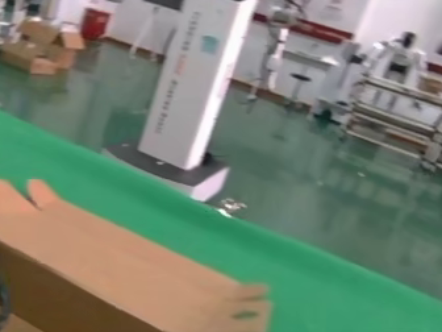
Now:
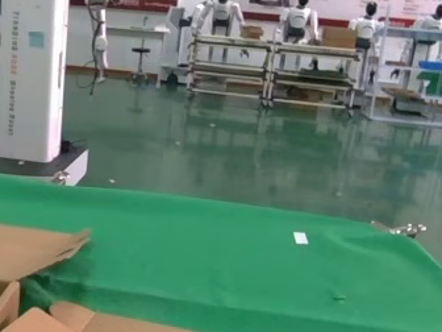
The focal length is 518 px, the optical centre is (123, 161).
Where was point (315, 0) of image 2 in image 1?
out of view
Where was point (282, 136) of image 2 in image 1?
[435, 206]
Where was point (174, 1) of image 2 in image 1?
[350, 35]
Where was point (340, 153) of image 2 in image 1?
out of view
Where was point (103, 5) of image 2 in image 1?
[285, 24]
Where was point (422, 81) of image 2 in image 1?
out of view
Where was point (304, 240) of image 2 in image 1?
out of view
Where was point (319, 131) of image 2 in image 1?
out of view
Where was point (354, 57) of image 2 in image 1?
out of view
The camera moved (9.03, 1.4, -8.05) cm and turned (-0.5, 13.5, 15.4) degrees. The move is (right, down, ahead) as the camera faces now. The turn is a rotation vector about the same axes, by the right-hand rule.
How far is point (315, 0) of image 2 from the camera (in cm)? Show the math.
Match in image 1: out of view, so can't triangulate
Depth by eye ~ 647.1 cm
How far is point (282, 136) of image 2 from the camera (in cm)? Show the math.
Match in image 1: (435, 206)
Lens distortion: small
With the camera's turn undone = (435, 206) rotated by (0.5, -13.5, -15.4) degrees = (288, 137)
Parallax in x = 288 - 282 = 6 px, too small to triangulate
Depth by eye ~ 479.3 cm
